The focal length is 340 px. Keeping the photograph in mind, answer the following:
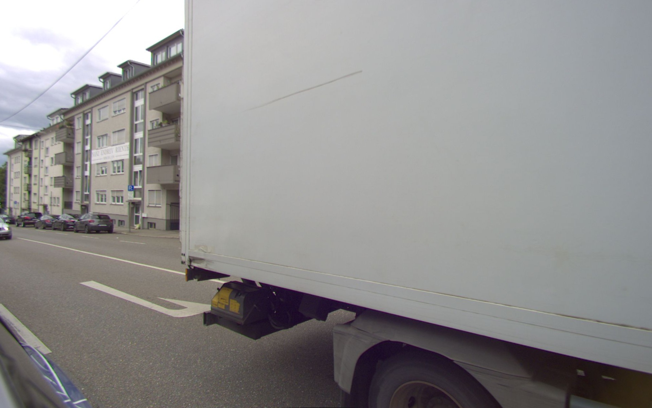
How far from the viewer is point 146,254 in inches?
470

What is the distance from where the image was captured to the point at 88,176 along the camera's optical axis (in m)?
37.2

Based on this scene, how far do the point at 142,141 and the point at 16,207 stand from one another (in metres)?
37.9

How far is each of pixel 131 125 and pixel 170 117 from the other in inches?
1235

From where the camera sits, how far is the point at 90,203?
36.0 meters

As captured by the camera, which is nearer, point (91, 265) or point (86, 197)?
point (91, 265)

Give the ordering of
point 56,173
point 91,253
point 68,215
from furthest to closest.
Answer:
1. point 56,173
2. point 68,215
3. point 91,253

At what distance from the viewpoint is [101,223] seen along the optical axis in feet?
82.1

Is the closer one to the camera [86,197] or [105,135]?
[105,135]

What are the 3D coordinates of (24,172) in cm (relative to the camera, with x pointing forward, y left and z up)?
(5642, 4936, 494)

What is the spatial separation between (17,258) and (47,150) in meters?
48.5

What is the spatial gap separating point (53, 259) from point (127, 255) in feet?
6.58

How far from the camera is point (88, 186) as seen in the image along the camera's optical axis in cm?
3716

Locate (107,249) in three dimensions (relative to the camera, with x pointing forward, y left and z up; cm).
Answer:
(1354, 855, -181)

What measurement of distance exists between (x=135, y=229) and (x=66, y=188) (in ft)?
61.0

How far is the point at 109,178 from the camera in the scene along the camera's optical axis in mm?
32817

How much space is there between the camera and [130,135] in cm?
2985

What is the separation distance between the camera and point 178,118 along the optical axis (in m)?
3.00

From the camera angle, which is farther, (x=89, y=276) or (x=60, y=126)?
(x=60, y=126)

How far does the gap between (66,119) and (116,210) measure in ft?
63.2

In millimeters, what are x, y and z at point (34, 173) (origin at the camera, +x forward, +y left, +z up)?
(52252, 44200, 4388)

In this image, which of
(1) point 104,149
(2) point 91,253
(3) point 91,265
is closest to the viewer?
(3) point 91,265

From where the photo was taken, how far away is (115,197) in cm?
3210
